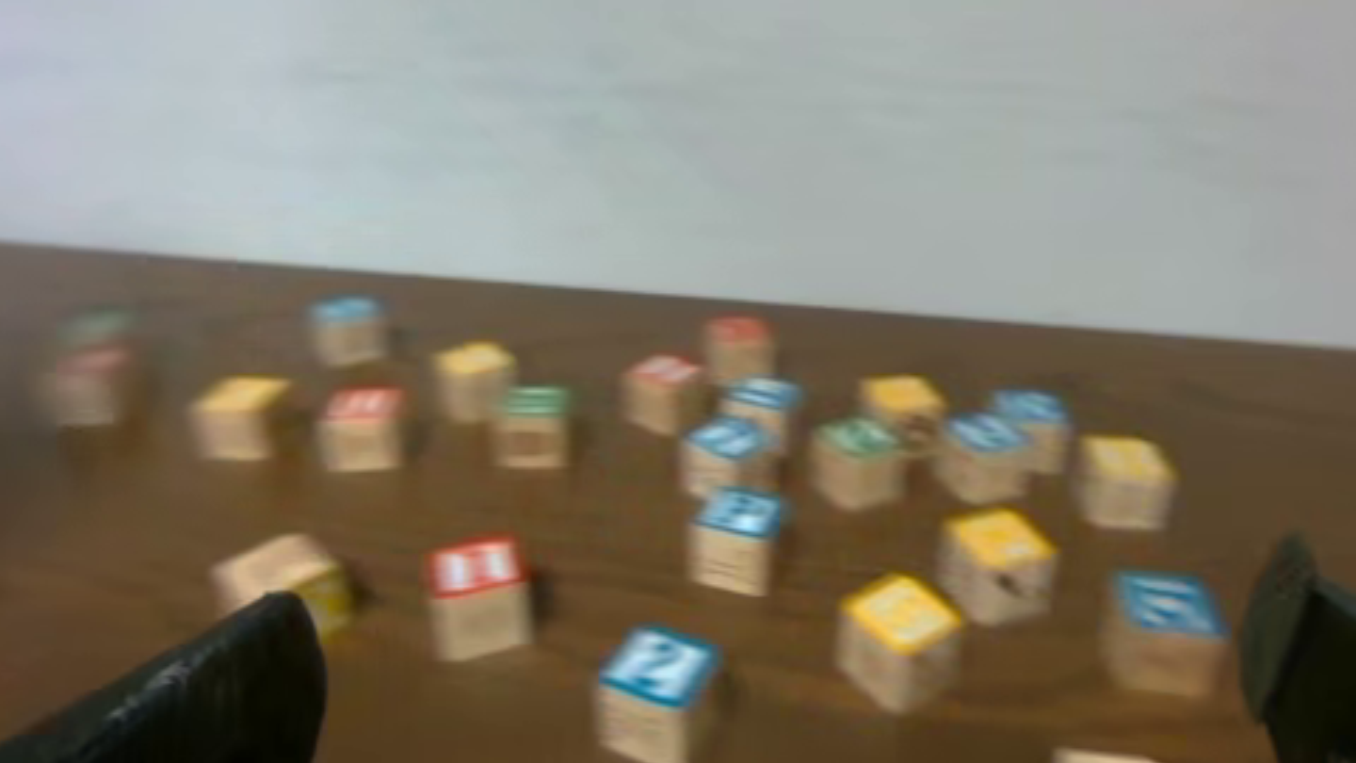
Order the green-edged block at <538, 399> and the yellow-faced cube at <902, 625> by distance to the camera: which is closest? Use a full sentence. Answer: Between the green-edged block at <538, 399> and the yellow-faced cube at <902, 625>, the one more in the foreground is the yellow-faced cube.
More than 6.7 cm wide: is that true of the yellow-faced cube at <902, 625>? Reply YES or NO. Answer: NO
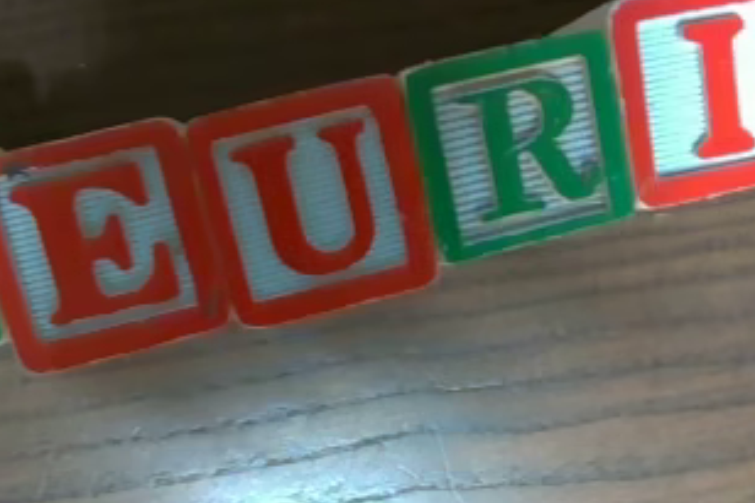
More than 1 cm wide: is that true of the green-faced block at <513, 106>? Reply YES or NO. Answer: YES
